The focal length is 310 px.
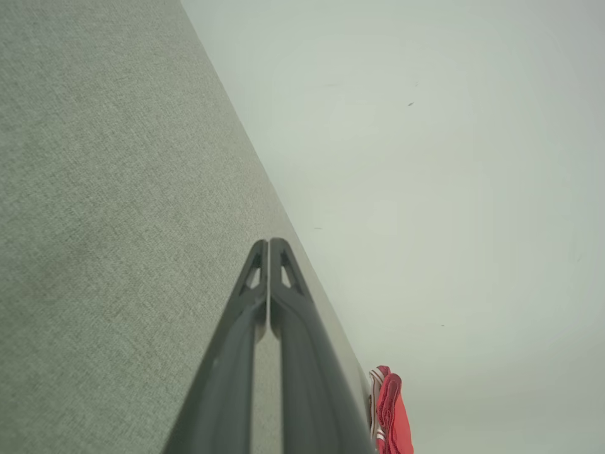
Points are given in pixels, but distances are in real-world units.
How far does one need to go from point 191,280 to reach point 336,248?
50.5 cm

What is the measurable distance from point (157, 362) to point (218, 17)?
55.4 centimetres

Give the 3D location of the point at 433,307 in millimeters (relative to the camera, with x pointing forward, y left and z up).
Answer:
(783, -320, -199)

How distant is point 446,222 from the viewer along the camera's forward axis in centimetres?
68.0

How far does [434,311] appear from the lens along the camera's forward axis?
2.591 ft

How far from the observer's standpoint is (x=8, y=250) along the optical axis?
0.410 feet

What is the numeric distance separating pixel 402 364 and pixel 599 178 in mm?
611

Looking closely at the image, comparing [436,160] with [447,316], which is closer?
[436,160]

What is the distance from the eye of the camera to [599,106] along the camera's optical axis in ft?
1.754

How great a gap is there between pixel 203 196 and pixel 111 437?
0.213m

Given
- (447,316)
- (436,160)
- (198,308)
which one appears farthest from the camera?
(447,316)

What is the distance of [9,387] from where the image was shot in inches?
4.37

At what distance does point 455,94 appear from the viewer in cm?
57.2

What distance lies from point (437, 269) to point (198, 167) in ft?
2.007

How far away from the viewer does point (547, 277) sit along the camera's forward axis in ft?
2.234

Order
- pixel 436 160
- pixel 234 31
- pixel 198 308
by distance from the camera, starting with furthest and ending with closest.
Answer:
pixel 436 160, pixel 234 31, pixel 198 308

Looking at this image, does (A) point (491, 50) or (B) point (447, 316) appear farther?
(B) point (447, 316)

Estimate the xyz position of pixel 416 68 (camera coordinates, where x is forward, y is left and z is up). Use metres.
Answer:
(0.554, -0.193, 0.271)

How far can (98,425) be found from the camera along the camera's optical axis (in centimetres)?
13.9

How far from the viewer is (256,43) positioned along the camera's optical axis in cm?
53.2

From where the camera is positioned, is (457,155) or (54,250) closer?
(54,250)

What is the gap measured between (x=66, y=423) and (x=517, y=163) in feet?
2.444

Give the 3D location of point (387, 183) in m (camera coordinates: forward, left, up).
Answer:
(0.646, -0.169, 0.086)
